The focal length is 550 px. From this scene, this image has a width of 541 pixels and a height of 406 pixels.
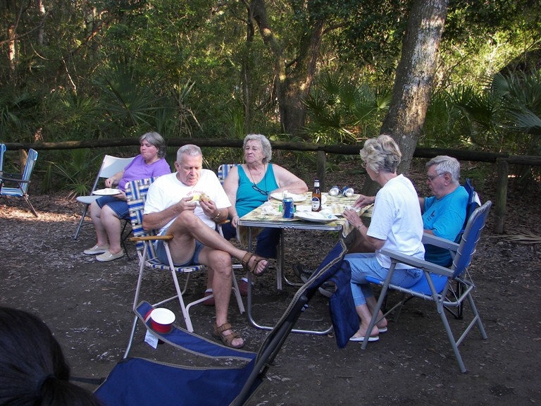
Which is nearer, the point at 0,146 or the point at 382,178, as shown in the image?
the point at 382,178

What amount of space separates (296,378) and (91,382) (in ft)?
4.40

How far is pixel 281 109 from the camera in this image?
35.7 ft

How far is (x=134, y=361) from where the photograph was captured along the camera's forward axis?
7.86 ft

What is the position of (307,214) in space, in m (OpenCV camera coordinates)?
(0.25, 0.08, 3.73)

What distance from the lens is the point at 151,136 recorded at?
5.57 m

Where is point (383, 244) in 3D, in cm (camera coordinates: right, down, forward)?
(70, 26, 341)

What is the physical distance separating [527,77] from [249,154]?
13.2 ft

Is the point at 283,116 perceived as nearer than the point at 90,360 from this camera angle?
No

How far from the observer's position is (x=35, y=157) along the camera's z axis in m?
7.40

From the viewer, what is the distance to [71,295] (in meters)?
4.50

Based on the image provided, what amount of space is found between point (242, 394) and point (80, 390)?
3.74 ft

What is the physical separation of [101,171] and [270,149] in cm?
236

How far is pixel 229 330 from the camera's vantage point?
3.62m

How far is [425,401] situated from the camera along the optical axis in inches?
113

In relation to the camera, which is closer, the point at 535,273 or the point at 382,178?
the point at 382,178

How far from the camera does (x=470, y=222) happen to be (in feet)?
10.2

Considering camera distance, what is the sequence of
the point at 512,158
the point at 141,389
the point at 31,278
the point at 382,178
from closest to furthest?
the point at 141,389 → the point at 382,178 → the point at 31,278 → the point at 512,158

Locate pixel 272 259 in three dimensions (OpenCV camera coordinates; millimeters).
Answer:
(25, 568, 5523)

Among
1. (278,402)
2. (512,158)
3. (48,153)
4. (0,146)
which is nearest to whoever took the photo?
(278,402)

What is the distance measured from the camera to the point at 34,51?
48.2 feet

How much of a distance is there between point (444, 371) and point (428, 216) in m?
1.23

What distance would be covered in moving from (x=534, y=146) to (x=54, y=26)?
13.7 metres
